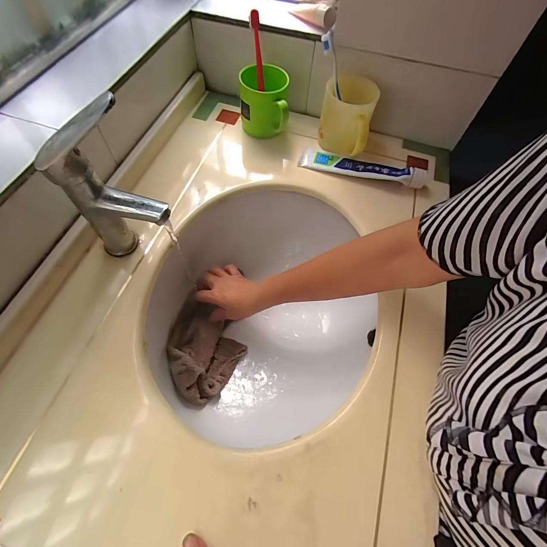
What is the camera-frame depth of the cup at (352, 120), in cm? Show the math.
Edge pixels: (358, 75), (335, 154)
Physical size across the line of sight ≈ 14.4 cm
Size in pixels = sqrt((358 - 335)^2 + (154 - 75)^2) = 82 px
Focal length ≈ 300 px
Distance = focal length * physical size / size in pixels = 300 * 14.4 / 82 = 52.7 cm
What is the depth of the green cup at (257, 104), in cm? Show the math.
Edge pixels: (264, 63), (264, 138)
Physical size across the line of sight ≈ 13.6 cm
Size in pixels = 138 - 63 = 75 px
Distance = focal length * physical size / size in pixels = 300 * 13.6 / 75 = 54.4 cm
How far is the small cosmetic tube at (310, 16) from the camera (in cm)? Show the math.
Edge pixels: (290, 9), (333, 26)
Physical size across the line of sight ≈ 7.7 cm
Size in pixels = sqrt((333 - 290)^2 + (26 - 9)^2) = 46 px
Distance = focal length * physical size / size in pixels = 300 * 7.7 / 46 = 50.2 cm
